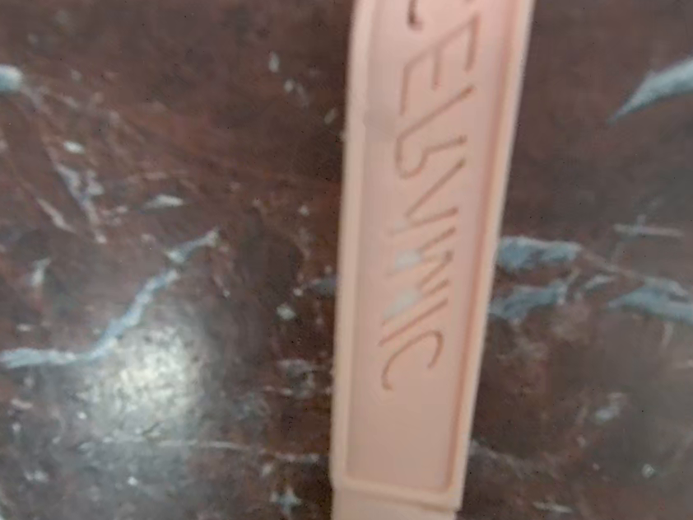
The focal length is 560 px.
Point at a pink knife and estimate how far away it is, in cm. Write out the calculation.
Position in the image: (423, 209)
Edge pixels: (336, 304), (485, 326)
Span in the image = sqrt((485 - 336)^2 + (326 - 304)^2) = 151 px
True span: about 2.0 cm
Depth = focal length * true span / span in the image = 560 * 2.0 / 151 = 7.4 cm
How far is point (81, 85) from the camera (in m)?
0.067
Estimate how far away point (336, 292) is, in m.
0.077
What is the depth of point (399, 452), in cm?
8.2
